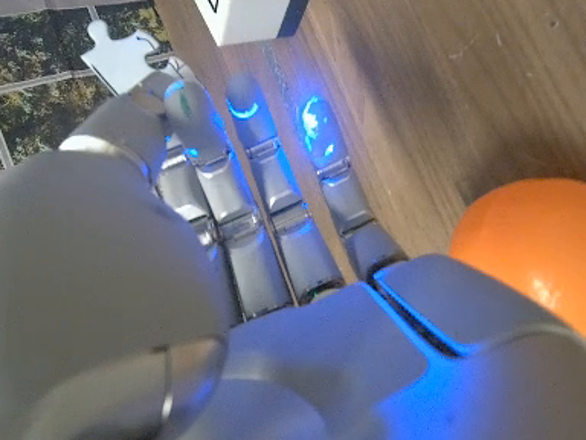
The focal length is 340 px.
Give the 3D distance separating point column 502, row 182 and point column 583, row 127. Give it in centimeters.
4.6
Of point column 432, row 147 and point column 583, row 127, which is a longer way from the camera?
point column 432, row 147
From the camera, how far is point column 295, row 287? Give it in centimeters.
13.0
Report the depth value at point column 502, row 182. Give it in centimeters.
22.1
